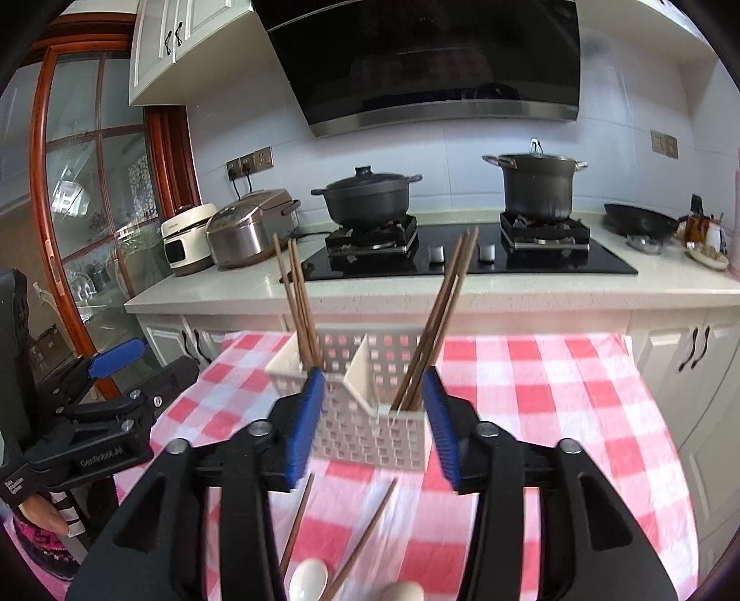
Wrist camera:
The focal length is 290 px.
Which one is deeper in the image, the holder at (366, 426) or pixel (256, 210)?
pixel (256, 210)
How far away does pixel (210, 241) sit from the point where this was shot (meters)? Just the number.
0.796
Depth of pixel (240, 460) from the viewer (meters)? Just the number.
0.067
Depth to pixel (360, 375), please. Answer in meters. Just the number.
0.275
